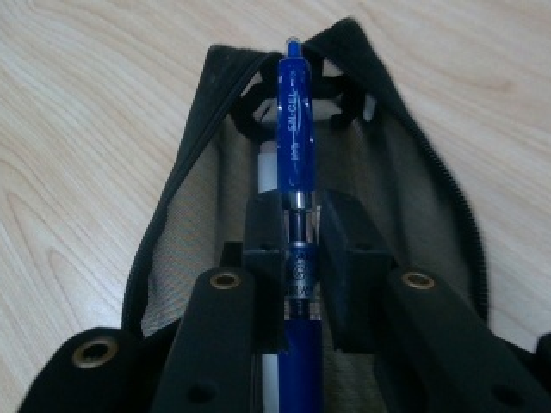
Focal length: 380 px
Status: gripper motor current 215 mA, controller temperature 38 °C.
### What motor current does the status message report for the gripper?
The reported gripper motor current is 215 mA.

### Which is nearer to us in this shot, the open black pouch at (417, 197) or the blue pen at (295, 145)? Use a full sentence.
Of the blue pen at (295, 145) and the open black pouch at (417, 197), the one nearer the lens is the blue pen.

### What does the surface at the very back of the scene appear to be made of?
It appears to be made of pale wood or a wood-look laminate.

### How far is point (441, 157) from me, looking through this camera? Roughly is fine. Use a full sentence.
The estimated depth of point (441, 157) from the camera is 18 centimeters.

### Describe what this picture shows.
A black robotic gripper has its jaws on either side of a blue pen above an open, zippered dark pouch on a light wood-grain surface.

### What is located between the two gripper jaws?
A blue pen is between the two jaws.

